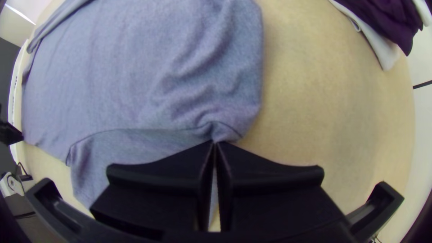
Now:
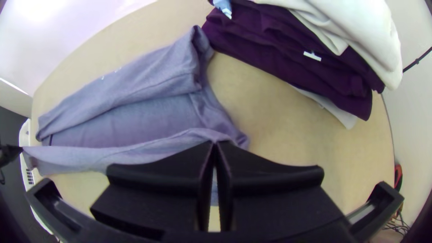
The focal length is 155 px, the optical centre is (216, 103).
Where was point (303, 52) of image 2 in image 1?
out of view
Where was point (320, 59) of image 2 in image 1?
out of view
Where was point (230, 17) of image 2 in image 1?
out of view
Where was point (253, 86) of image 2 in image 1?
out of view
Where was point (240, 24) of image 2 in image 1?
out of view
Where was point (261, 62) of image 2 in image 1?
out of view
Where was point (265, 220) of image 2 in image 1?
on the gripper
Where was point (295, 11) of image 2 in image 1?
out of view
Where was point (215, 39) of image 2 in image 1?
out of view
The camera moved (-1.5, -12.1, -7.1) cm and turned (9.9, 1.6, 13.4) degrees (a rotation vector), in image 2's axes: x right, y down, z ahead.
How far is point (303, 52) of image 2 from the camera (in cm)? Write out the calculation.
In image 1: out of view, so can't triangulate
Depth by eye ≈ 17.3 cm
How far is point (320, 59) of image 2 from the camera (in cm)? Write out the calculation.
In image 1: out of view, so can't triangulate
Depth by eye ≈ 16.6 cm
